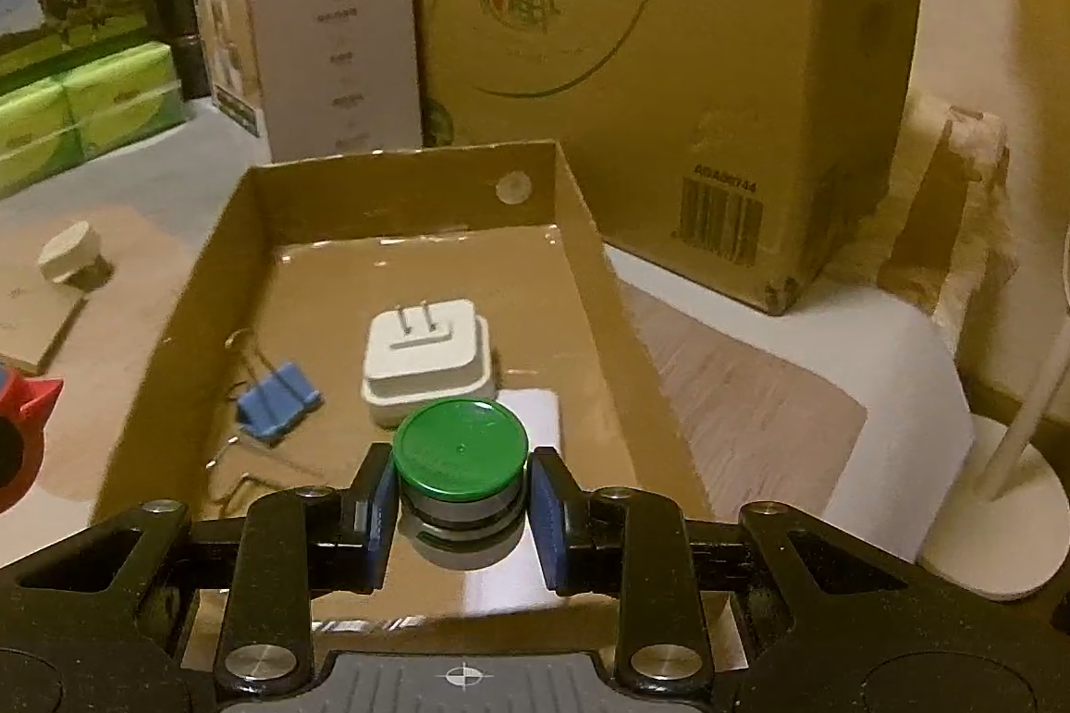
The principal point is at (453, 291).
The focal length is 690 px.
- how far is the blue binder clip from the camera along each axis (x right, y down, z forward)? give three numbers in m.
= (-0.094, 0.053, 0.328)
- The camera defines the axes x right, y down, z forward. What's the position of the white plug adapter relative to it in m?
= (-0.017, 0.026, 0.329)
- Give the 3D coordinates of the green lid relative to the camera origin, in m, with the axis convention x right, y down, z forward.
= (0.000, 0.029, 0.129)
